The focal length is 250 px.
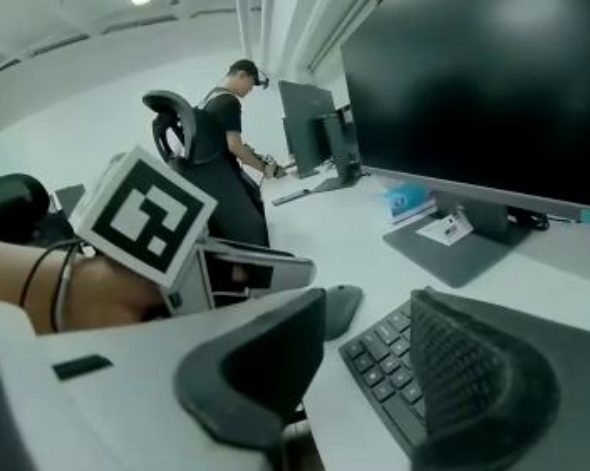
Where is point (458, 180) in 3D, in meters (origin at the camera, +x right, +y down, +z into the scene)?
(0.207, -0.064, 0.274)

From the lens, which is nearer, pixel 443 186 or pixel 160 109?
pixel 443 186

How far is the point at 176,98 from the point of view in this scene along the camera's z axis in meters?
0.422

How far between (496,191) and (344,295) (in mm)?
235

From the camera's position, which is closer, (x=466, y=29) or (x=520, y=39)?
(x=520, y=39)

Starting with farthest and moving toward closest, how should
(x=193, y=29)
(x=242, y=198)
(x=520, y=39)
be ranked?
(x=193, y=29)
(x=242, y=198)
(x=520, y=39)

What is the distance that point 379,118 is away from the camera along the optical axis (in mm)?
422

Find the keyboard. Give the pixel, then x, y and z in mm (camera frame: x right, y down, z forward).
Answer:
(379,362), at (76, 130, 241)

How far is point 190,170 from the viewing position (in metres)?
0.475

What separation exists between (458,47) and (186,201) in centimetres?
30.3

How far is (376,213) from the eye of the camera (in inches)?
24.52

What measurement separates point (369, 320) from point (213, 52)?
4.001 metres

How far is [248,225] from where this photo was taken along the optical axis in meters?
0.685

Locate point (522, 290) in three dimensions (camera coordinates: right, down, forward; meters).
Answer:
(0.261, 0.085, 0.232)

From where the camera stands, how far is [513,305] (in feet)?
0.734

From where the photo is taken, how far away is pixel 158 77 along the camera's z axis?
302.6cm

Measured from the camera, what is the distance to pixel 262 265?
0.212m

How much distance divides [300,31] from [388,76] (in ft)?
7.229
